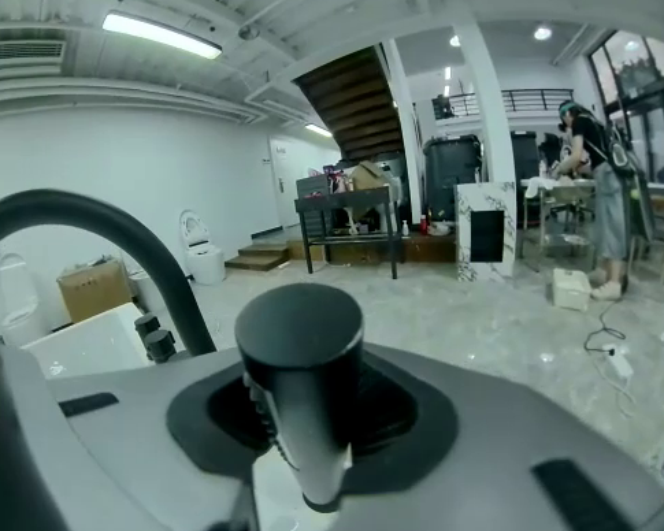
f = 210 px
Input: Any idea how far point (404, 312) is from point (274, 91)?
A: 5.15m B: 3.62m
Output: B: 3.62m
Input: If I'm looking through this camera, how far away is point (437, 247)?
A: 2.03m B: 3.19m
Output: A: 2.03m
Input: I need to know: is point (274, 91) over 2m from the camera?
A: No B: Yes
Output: B: Yes
